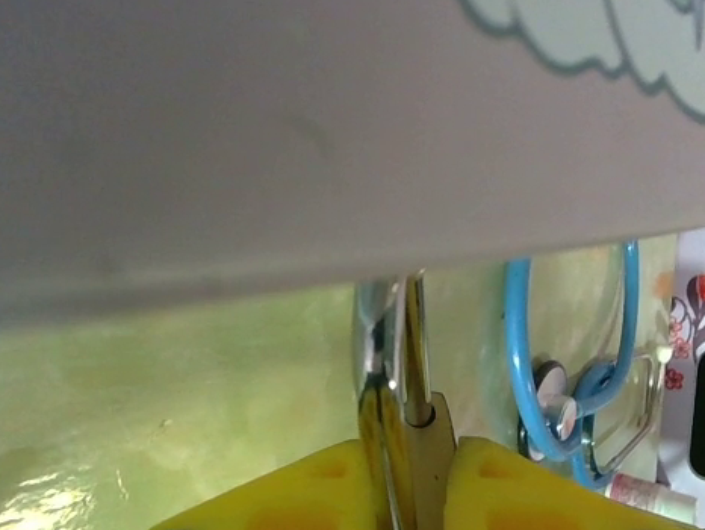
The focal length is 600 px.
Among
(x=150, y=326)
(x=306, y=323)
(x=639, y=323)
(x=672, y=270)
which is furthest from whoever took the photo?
(x=672, y=270)

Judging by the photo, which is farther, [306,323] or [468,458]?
[306,323]

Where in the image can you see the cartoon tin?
[298, 84]

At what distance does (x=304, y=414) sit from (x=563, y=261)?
173 millimetres

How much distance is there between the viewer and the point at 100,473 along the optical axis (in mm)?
104

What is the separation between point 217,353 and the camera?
12.0 cm

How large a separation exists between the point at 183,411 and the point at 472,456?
59mm

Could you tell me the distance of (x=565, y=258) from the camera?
0.272 metres

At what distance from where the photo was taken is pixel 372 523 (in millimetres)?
71

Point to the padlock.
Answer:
(404,358)

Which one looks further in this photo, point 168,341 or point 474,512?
point 168,341

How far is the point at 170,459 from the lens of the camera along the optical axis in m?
0.114

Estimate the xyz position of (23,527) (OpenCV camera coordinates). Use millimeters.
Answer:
(-50, 40, 95)

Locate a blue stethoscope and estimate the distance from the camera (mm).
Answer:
[518,341], 217 mm

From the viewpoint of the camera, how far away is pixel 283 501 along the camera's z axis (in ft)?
0.240

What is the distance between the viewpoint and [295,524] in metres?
0.073

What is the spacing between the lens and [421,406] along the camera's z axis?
80 mm

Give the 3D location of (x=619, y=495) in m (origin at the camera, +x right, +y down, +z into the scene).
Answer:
(0.166, 0.144, 0.359)

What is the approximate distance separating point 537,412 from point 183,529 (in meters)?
0.187
